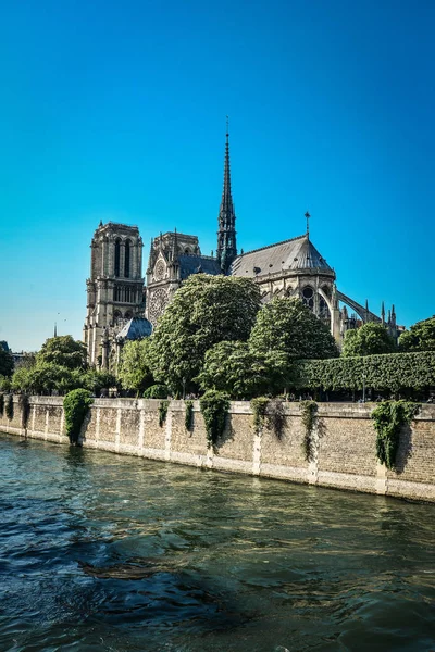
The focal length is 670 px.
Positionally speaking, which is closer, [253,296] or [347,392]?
[347,392]

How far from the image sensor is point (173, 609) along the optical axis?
13234mm

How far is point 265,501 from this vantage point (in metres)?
25.1

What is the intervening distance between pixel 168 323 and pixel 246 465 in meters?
17.0

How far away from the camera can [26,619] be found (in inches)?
494

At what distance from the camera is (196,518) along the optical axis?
2189 centimetres

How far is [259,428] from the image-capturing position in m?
32.5

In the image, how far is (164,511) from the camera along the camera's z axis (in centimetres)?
2306

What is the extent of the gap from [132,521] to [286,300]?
2619cm

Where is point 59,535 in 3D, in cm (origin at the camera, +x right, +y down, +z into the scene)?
(-457, 605, 1948)

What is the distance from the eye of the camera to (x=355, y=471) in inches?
1073

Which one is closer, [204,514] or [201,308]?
[204,514]

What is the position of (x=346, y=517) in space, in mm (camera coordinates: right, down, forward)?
(4193, 6245, 21953)

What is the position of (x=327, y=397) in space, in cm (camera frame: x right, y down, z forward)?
(700, 452, 4281)

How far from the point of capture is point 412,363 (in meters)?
32.7

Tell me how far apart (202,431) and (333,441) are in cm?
974

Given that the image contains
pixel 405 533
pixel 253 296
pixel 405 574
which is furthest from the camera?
pixel 253 296

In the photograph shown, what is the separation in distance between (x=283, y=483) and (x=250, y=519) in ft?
27.8

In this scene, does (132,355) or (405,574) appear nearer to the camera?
(405,574)

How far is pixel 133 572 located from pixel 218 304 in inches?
1242

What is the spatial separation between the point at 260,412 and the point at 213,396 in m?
3.80

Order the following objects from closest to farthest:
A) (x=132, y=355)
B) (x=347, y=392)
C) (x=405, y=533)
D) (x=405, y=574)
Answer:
(x=405, y=574) < (x=405, y=533) < (x=347, y=392) < (x=132, y=355)

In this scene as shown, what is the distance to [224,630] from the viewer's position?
1214cm
